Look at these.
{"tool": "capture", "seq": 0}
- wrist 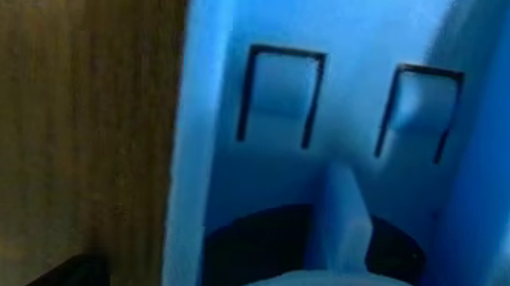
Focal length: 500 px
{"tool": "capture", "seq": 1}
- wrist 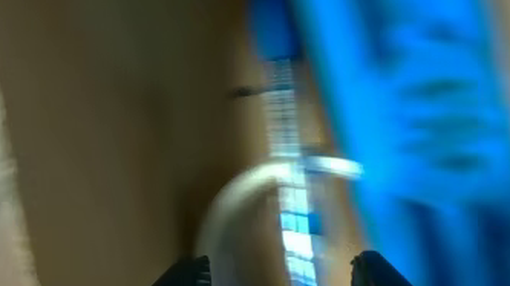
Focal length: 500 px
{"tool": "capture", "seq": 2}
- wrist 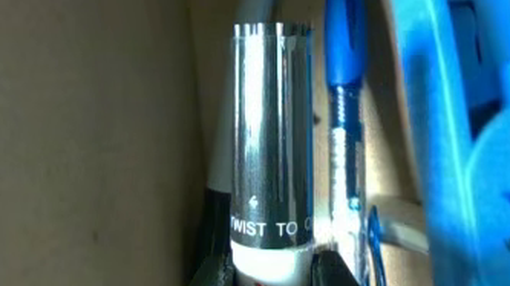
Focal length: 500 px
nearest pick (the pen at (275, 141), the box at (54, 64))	the pen
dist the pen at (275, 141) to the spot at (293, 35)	0.7 in
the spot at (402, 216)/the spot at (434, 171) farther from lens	the spot at (402, 216)
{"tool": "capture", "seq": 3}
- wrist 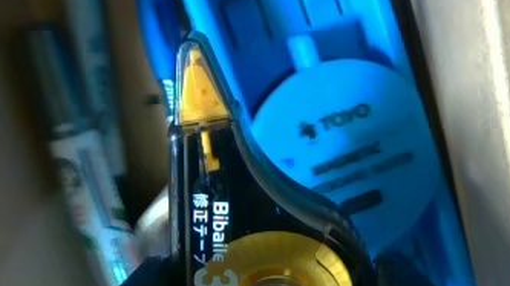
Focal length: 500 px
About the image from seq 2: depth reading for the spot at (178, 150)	6.2 in
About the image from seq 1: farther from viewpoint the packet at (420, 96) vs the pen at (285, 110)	the pen
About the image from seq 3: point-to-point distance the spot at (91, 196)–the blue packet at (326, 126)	3.5 in
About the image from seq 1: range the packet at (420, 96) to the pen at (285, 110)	2.1 in
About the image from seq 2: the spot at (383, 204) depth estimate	6.2 in
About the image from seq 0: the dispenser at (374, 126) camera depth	3.0 in
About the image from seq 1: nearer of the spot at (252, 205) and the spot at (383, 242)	the spot at (383, 242)
